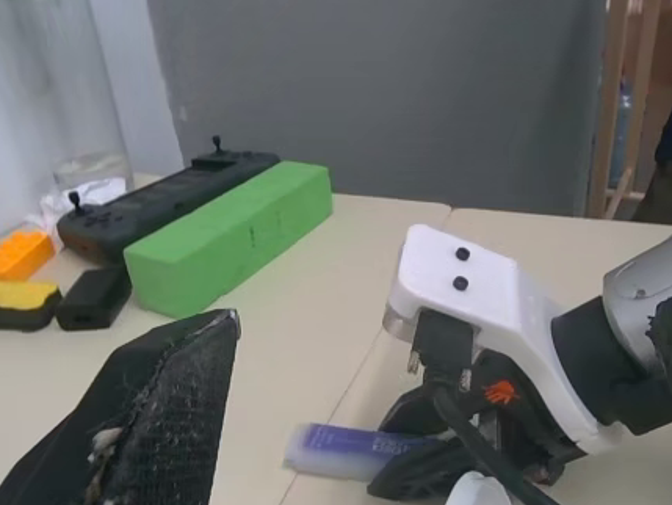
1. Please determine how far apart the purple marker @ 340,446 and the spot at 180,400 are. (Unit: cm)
Approx. 24.8 centimetres
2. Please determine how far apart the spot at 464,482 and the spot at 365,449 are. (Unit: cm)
Approx. 13.6 centimetres
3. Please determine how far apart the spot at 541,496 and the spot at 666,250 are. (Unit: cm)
Approx. 10.0 centimetres
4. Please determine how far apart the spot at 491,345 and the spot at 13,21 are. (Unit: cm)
Approx. 56.9 centimetres
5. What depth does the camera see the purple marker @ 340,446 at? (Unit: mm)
Approx. 313 millimetres
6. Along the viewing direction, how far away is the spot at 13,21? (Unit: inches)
Approx. 23.4 inches
